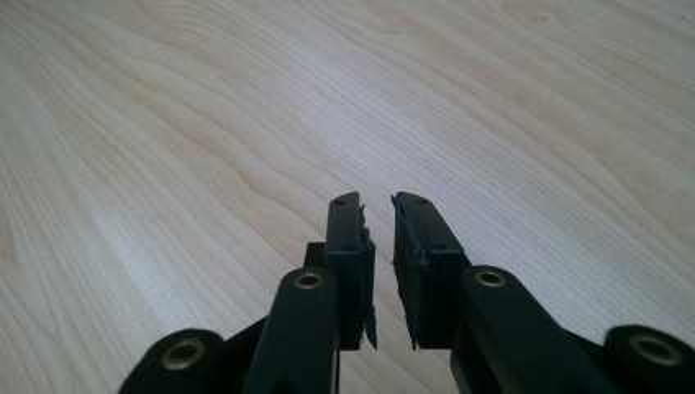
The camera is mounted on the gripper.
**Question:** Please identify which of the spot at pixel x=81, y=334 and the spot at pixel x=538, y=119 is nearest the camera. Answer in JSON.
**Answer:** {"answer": "spot at pixel x=81, y=334"}

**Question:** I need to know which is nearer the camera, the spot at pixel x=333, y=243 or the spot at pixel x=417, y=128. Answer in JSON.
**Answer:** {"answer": "spot at pixel x=333, y=243"}

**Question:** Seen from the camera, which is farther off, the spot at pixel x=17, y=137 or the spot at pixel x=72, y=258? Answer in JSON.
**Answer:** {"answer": "spot at pixel x=17, y=137"}

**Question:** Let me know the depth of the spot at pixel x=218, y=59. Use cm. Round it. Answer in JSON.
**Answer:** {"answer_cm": 21}

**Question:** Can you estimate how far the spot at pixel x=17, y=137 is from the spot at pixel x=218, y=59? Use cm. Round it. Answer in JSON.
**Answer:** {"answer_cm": 12}

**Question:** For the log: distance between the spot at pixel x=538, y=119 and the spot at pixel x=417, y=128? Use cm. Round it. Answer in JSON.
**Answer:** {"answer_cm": 6}

